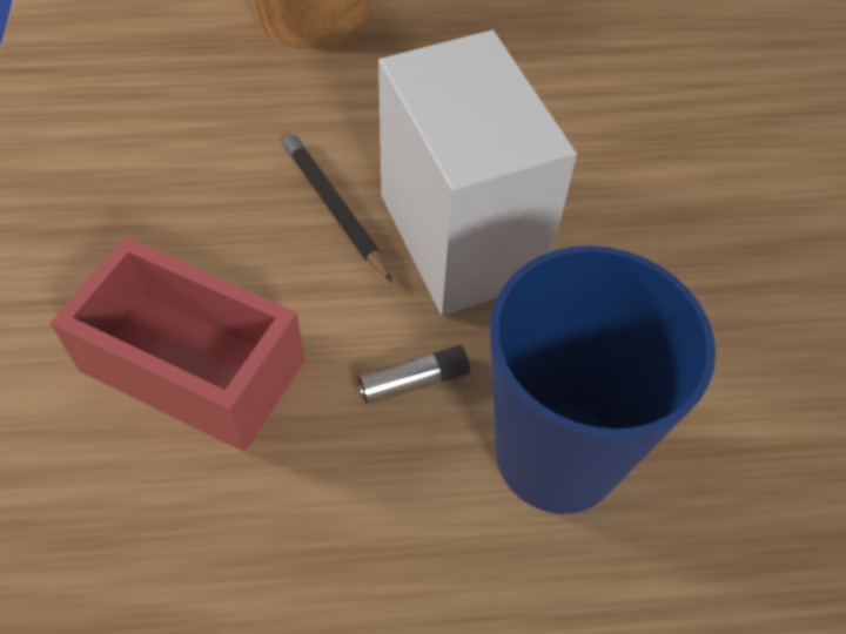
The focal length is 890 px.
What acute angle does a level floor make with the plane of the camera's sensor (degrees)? 33
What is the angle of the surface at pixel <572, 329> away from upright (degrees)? 7
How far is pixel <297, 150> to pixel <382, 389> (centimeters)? 15
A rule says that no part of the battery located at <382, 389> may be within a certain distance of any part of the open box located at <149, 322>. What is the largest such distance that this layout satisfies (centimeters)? 3
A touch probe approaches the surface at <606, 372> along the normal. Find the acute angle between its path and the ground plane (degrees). 7
